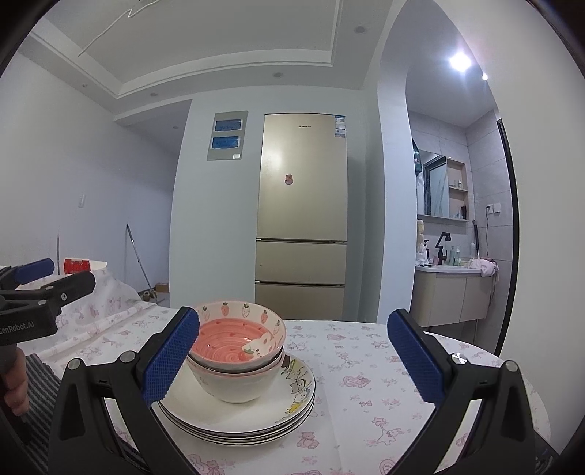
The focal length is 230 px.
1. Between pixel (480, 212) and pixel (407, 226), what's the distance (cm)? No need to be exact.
113 cm
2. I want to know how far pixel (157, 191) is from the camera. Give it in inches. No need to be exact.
120 in
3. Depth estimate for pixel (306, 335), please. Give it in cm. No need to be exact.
51 cm
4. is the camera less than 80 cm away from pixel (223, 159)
No
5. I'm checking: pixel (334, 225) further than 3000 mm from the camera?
No
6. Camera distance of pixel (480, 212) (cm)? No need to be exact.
158 cm
